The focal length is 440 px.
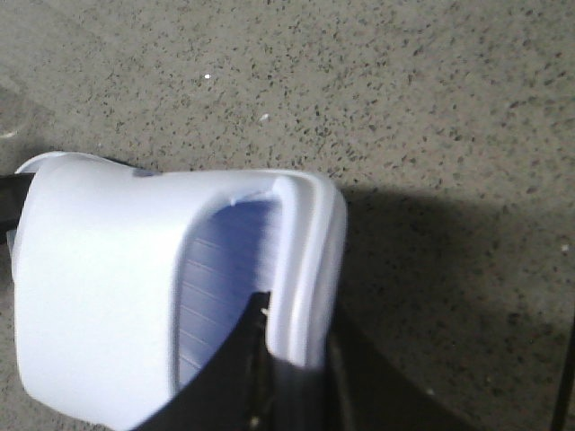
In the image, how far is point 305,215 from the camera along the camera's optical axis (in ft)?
0.331

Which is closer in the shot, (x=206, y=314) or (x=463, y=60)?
(x=206, y=314)

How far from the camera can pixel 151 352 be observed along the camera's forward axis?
0.453 ft

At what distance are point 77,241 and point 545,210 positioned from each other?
0.545ft

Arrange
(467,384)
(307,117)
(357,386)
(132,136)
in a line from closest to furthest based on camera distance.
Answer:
1. (357,386)
2. (467,384)
3. (307,117)
4. (132,136)

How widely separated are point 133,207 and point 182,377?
61 mm

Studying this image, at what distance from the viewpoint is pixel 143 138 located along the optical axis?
29.6cm

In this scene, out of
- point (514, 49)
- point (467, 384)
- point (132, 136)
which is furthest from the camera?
point (132, 136)

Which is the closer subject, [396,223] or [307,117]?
[396,223]

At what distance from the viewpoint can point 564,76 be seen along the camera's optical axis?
0.164 meters

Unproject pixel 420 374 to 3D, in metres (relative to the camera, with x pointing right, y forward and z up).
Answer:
(0.049, 0.159, -0.061)

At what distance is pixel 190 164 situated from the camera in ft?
0.859

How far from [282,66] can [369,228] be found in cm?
11.0

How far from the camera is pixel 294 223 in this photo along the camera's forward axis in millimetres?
100

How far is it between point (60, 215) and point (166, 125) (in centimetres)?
12.2

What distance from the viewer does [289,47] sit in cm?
24.7

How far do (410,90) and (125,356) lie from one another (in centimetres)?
15.6

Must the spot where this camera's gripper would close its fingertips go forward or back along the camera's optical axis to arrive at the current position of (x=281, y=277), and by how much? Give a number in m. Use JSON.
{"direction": "back", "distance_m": 0.022}

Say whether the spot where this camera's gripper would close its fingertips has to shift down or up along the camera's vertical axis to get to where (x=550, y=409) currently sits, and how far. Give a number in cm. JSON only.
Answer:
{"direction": "down", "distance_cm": 3.0}

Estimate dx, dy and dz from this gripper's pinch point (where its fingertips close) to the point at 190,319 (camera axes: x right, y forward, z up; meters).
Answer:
(-0.037, 0.045, -0.010)

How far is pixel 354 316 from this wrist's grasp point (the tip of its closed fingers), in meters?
0.068

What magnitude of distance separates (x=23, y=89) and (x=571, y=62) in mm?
444

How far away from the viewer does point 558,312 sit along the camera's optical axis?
142 millimetres

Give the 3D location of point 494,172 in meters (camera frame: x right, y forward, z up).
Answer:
(0.078, 0.166, 0.012)

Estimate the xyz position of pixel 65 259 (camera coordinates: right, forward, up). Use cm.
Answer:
(-8.1, 16.4, -2.0)

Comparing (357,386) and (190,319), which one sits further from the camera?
(190,319)

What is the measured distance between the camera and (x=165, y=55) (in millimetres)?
311
